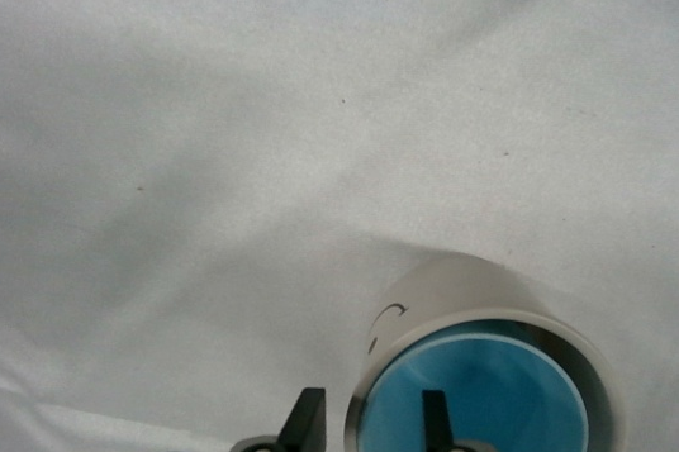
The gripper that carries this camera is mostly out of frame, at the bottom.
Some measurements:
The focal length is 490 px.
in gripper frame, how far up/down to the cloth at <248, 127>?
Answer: 11.0 centimetres up
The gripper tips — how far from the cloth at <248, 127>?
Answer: Approximately 14.1 centimetres
